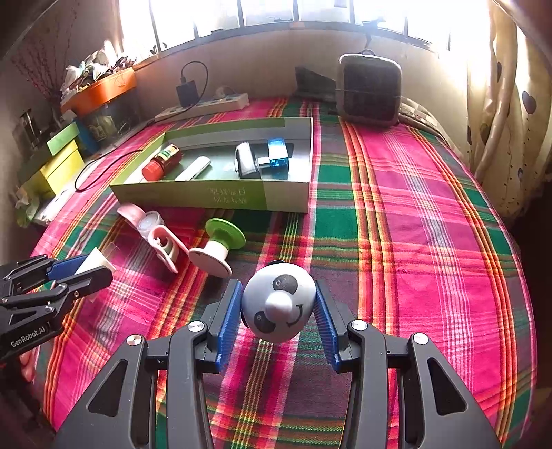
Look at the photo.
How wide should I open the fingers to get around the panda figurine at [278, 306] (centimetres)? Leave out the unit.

3.8

